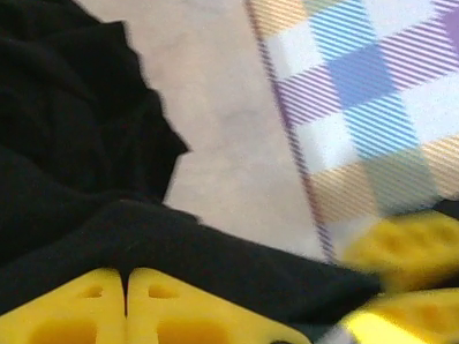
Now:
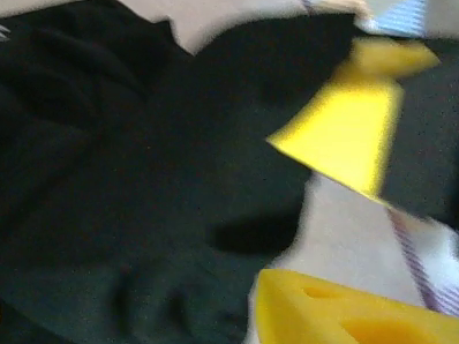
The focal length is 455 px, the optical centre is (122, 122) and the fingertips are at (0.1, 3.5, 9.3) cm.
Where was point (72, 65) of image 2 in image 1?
[19, 74]
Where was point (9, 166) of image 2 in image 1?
out of view
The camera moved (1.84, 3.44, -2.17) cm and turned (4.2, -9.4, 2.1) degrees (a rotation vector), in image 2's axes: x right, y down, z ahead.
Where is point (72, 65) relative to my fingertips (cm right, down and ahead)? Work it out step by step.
Match in image 1: (19, 74)
Lens distortion: small
Corrected for the turn = (19, 74) rotated by (-4.2, 9.4, -2.1) degrees = (95, 111)
Parallax in y = 111 - 65 = 46 px
Pixels from centre = 111 - 122 = -11 px
Depth = (focal length * move down - pixels from centre * move ahead) / parallax = (455 * 3.44 - (-11) * (-2.17)) / 46 = (1565.2 - 23.87) / 46 = 1541.33 / 46 = 33.5 cm
Right of the camera = (x - centre x) * depth / focal length = (72 - 122) * 33.5 / 455 = -3.7 cm
Down from the camera = (y - centre y) * depth / focal length = (65 - 122) * 33.5 / 455 = -4.2 cm
From the fingertips = (right, down, depth) - fingertips = (-3.7, -4.2, 33.5) - (0.1, 3.5, 9.3) = (-3.8, -7.7, 24.2) cm
Between the fingers? no
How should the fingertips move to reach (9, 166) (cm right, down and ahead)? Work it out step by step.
Match in image 1: out of view, so can't triangulate
Depth ≈ 24.5 cm
Right of the camera = (x - centre x) * depth / focal length = (9 - 122) * 24.5 / 455 = -6.1 cm
Down from the camera = (y - centre y) * depth / focal length = (166 - 122) * 24.5 / 455 = 2.4 cm
From the fingertips = (right, down, depth) - fingertips = (-6.1, 2.4, 24.5) - (0.1, 3.5, 9.3) = (-6.2, -1.1, 15.2) cm
Between the fingers? no
